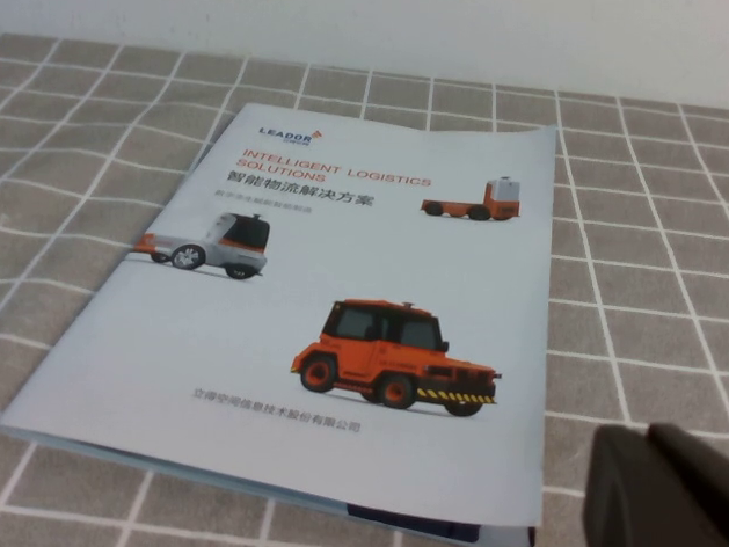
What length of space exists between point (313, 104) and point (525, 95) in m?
0.168

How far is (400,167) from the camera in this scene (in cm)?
45.2

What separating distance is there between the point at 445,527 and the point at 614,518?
0.174 m

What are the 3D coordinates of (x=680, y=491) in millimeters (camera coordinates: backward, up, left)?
(-91, -28, -41)

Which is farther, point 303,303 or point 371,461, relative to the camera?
point 303,303

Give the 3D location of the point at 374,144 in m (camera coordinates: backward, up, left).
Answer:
(-0.471, 0.086, -0.007)

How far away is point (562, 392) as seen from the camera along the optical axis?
325 millimetres

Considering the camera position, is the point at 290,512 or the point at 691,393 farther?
the point at 691,393

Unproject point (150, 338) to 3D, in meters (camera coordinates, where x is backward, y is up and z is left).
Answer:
(-0.321, -0.030, 0.098)

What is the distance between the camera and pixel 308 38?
0.555 metres

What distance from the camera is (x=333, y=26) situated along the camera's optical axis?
0.546 m

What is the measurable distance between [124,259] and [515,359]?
0.672ft

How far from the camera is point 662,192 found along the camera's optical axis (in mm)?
466

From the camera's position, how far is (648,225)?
435 millimetres

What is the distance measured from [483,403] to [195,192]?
213mm

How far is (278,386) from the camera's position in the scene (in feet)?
0.998

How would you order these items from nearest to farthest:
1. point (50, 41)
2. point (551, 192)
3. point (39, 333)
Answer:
point (39, 333)
point (551, 192)
point (50, 41)

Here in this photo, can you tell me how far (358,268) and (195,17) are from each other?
29.7 centimetres

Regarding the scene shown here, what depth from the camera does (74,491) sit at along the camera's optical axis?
26.6 cm

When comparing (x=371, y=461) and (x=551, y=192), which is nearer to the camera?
(x=371, y=461)

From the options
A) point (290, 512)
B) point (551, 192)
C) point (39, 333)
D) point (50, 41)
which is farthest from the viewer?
point (50, 41)

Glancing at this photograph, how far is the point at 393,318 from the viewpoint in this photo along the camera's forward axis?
0.341 m

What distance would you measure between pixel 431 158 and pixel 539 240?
99 mm
